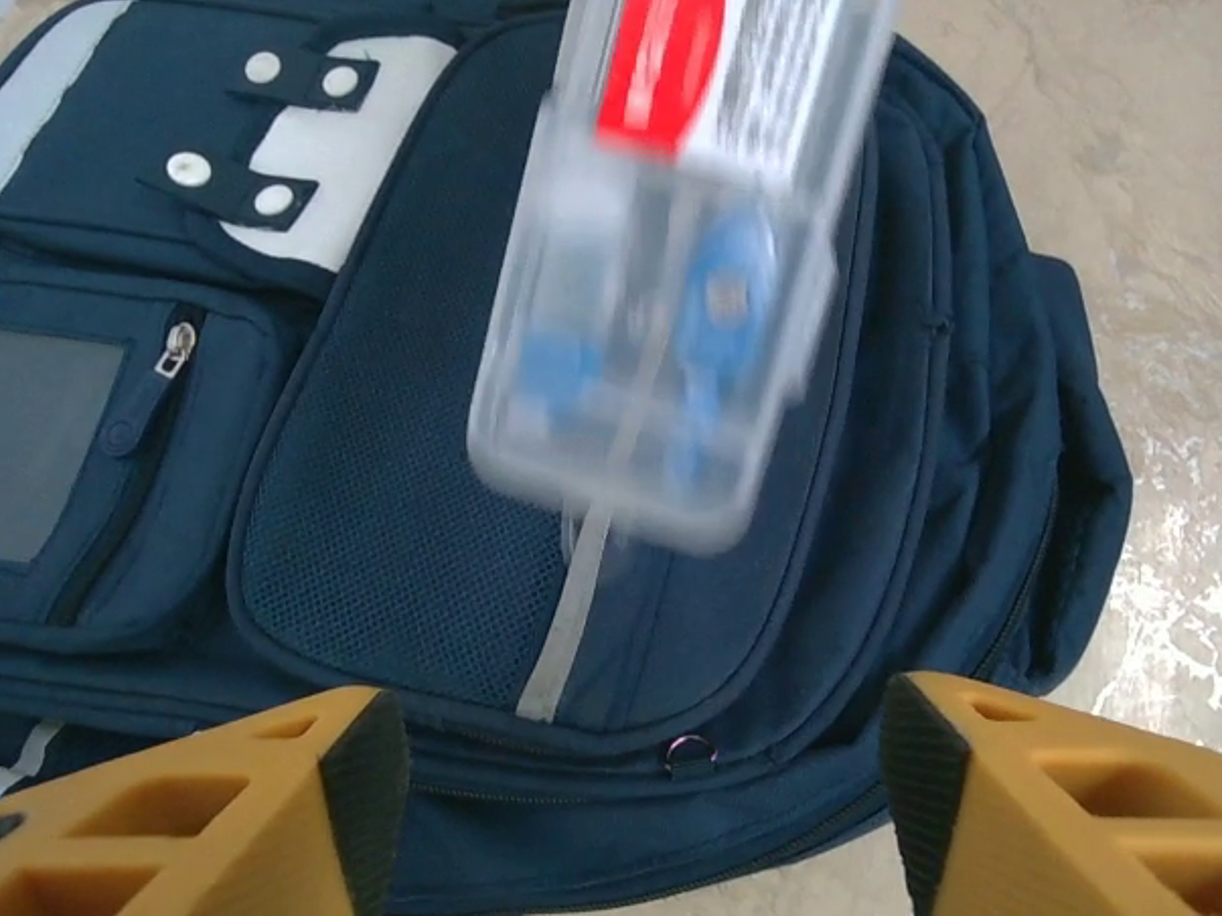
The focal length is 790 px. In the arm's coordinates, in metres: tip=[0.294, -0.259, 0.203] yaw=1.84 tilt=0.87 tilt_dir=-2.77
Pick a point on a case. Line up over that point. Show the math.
Case: at (688, 248)
Going straight down, the gripper lands at: (683, 738)
Offset right in the image ≈ 0.008 m
Offset up in the image ≈ 0.055 m
Image right, in the arm's axes = (cos(yaw), sin(yaw)) = (cos(1.84), sin(1.84)) = (-0.266, 0.964)
Image up, in the arm's axes = (-sin(yaw), cos(yaw)) = (-0.964, -0.266)
Move = offset right * image right + offset up * image up = 0.008 * (-0.266, 0.964) + 0.055 * (-0.964, -0.266) = (-0.055, -0.007) m
Goal = tip + move = (0.294, -0.259) + (-0.055, -0.007) = (0.239, -0.266) m
Length of the move = sqrt((-0.055)^2 + (-0.007)^2) = 0.055 m
Lined up before moving (within 0.02 m)? 0.055 >= 0.02, so no
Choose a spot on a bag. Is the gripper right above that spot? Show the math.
Bag: at (396, 513)
Going straight down, the gripper lands at: (683, 738)
Offset right in the image ≈ -0.080 m
Offset up in the image ≈ 0.057 m
Image right, in the arm's axes = (cos(yaw), sin(yaw)) = (cos(1.84), sin(1.84)) = (-0.266, 0.964)
Image up, in the arm's axes = (-sin(yaw), cos(yaw)) = (-0.964, -0.266)
Move = offset right * image right + offset up * image up = -0.080 * (-0.266, 0.964) + 0.057 * (-0.964, -0.266) = (-0.034, -0.092) m
Goal = tip + move = (0.294, -0.259) + (-0.034, -0.092) = (0.260, -0.351) m
Length of the move = sqrt((-0.034)^2 + (-0.092)^2) = 0.098 m
Lined up (within 0.02 m)? 0.098 >= 0.02, so no
